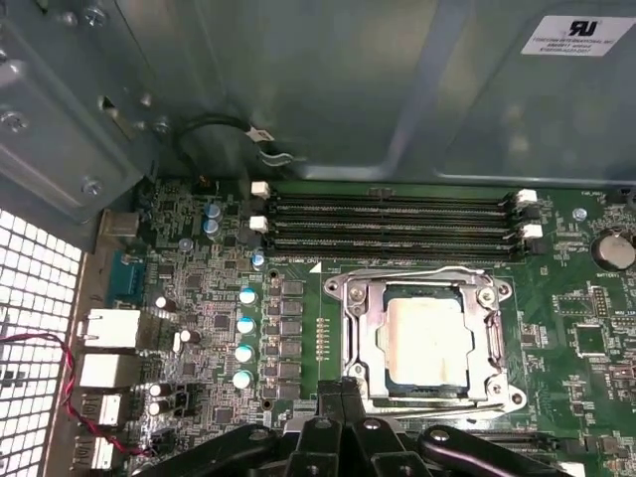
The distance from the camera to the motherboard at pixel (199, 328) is 20.5 cm.
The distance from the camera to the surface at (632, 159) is 20.6 cm.
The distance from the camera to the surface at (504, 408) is 19.6 cm.
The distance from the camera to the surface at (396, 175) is 23.1 cm.
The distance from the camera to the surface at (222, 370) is 19.9 cm.
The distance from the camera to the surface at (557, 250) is 22.4 cm.
